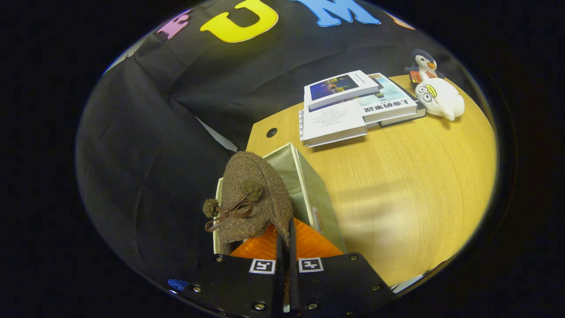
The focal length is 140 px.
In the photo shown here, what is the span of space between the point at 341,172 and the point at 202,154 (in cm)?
76.1

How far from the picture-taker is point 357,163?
1.067 feet

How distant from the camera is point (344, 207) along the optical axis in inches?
11.53

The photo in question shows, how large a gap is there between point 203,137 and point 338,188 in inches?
32.53

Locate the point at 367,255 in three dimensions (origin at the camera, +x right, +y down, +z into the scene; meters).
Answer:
(0.169, 0.217, 0.206)

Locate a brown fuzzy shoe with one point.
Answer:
(254, 198)

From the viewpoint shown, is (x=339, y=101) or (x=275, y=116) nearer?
(x=339, y=101)

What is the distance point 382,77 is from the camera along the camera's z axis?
327mm

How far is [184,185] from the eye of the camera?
618 mm

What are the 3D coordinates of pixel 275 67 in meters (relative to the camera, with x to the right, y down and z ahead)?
(-0.050, -0.496, 0.506)

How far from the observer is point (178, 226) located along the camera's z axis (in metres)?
0.497

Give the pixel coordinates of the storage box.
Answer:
[309,185]

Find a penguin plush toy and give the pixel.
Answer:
[423, 62]

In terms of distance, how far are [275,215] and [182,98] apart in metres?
0.936

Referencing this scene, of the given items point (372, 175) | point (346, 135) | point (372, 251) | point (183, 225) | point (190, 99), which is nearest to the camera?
point (372, 251)

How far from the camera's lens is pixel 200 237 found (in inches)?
22.39

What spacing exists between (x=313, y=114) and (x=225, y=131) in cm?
68.6

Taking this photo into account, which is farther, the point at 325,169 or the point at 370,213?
the point at 325,169

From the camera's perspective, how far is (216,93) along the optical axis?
0.620 metres

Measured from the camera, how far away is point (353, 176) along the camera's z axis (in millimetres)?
316

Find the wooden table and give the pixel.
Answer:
(410, 190)
